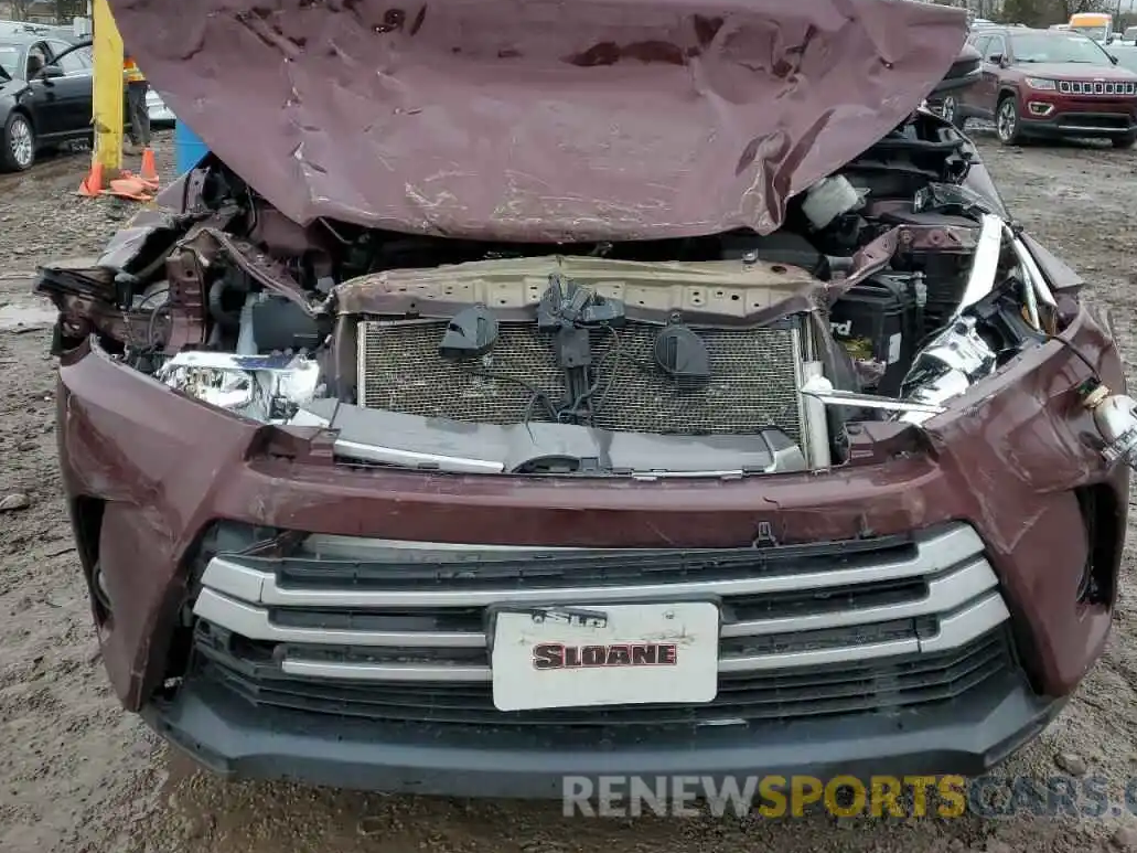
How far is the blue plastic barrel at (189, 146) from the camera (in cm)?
650.0
